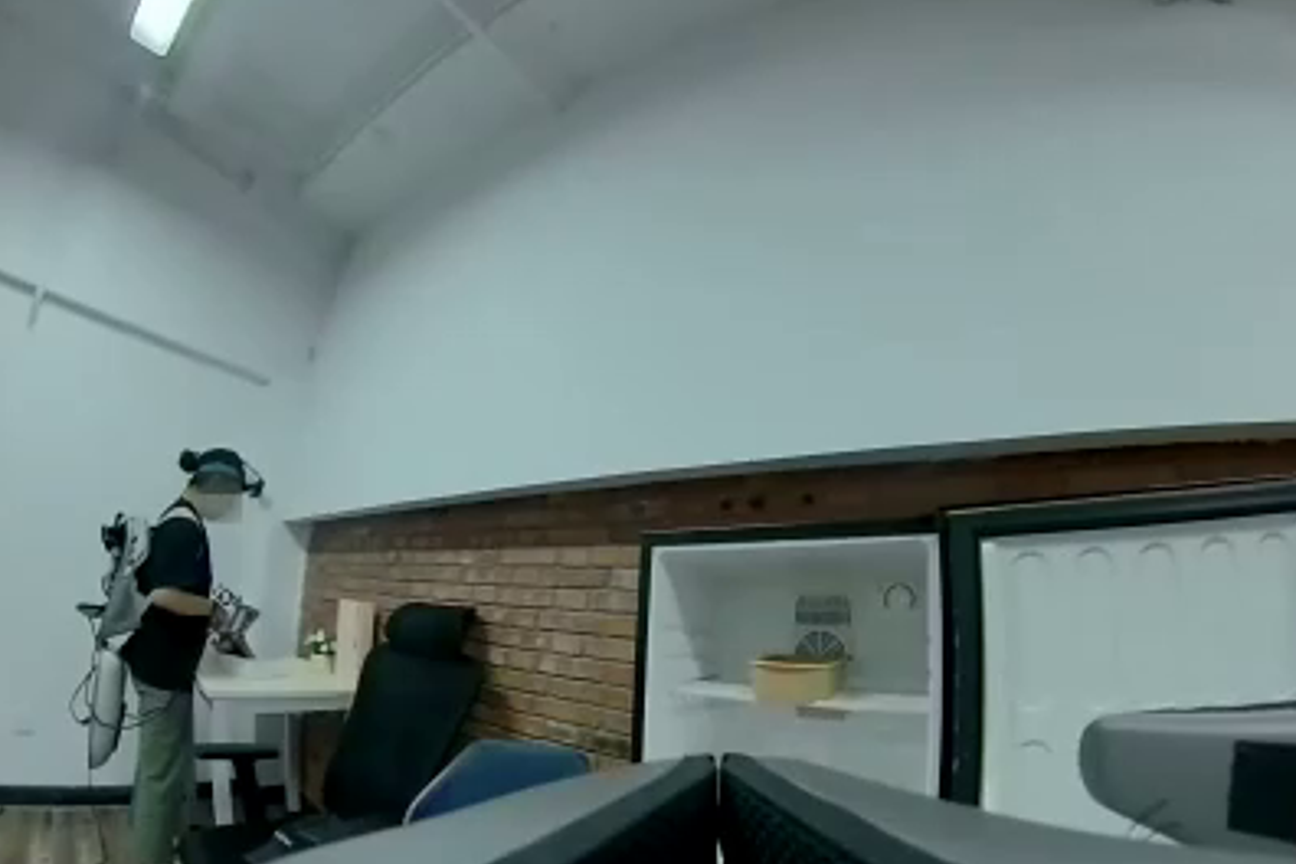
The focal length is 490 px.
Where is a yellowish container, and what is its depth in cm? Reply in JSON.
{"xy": [793, 682], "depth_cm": 59.9}
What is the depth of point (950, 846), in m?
0.06
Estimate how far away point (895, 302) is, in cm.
90.9
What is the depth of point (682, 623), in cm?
74.2
